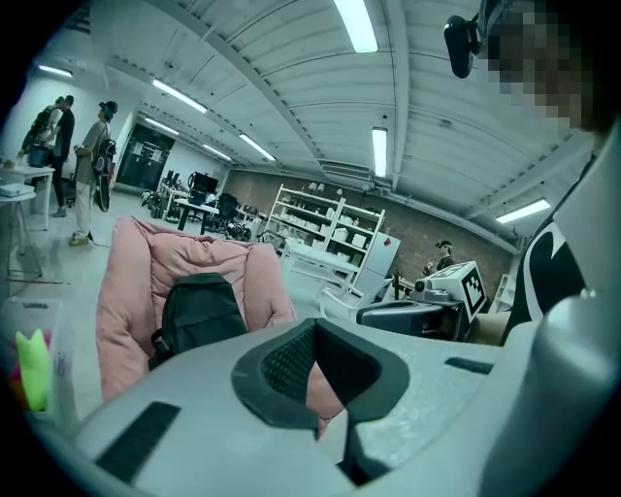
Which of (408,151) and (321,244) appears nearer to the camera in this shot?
(408,151)

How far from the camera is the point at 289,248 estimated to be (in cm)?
151.9

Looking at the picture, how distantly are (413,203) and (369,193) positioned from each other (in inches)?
46.37

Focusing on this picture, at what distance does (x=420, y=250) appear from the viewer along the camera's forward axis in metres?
3.231

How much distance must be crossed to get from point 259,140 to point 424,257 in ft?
18.103

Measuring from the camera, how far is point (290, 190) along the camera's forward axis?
4077 mm

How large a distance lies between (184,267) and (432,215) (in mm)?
4575

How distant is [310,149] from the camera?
3.084 metres

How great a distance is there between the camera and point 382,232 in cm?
347.6

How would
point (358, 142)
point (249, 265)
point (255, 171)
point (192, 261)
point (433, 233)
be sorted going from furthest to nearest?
point (255, 171) > point (433, 233) > point (358, 142) > point (249, 265) > point (192, 261)

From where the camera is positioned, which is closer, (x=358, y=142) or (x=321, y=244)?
(x=358, y=142)

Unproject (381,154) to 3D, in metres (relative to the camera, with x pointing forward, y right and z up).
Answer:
(1.989, 1.117, 1.495)

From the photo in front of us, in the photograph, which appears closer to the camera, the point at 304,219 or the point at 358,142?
the point at 358,142

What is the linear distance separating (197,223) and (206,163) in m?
3.133

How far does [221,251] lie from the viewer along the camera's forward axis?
1.725 ft

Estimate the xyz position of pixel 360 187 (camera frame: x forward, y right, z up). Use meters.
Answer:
(3.691, 1.307, 1.627)

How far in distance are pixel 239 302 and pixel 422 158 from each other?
327.4 centimetres

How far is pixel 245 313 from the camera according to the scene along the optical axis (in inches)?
22.21

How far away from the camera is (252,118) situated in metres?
2.579

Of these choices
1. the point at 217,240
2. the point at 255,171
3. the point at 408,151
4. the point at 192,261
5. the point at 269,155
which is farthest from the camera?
the point at 255,171

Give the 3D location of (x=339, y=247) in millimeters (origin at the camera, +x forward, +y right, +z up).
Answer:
(3640, 681, 23)

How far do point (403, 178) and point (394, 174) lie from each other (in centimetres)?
46.7

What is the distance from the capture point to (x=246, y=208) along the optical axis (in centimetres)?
492.7
